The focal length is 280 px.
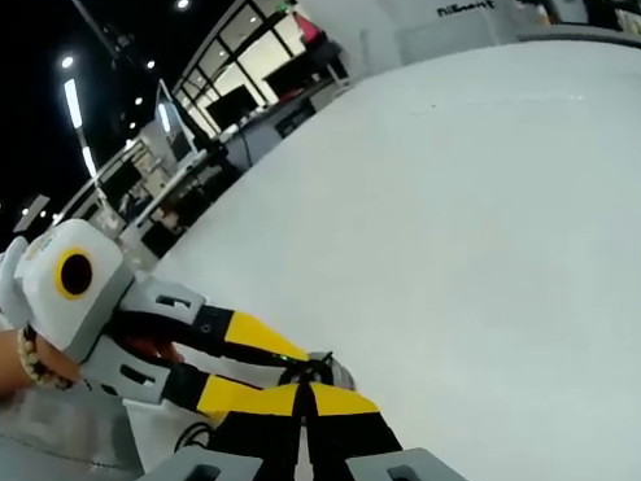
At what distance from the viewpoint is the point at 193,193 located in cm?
290.9

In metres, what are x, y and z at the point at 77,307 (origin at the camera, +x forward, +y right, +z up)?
(0.096, -0.125, -0.034)

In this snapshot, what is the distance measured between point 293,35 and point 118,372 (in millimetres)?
3451

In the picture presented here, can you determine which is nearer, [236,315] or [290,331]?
[236,315]

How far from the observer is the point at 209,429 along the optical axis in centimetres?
15.2

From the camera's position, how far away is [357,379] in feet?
0.457

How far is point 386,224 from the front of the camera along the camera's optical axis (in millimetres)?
230

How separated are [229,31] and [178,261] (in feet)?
12.463

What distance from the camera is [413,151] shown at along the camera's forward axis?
0.307 m

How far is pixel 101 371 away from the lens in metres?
0.100

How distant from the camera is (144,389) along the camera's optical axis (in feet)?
0.333

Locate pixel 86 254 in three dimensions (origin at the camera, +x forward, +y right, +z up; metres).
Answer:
(0.107, -0.125, -0.007)

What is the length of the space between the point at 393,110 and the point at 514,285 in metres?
0.433

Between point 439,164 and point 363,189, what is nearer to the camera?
point 439,164

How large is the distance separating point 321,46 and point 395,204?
225.4 cm

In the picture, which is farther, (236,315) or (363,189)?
(363,189)

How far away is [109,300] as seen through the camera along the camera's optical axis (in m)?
0.121
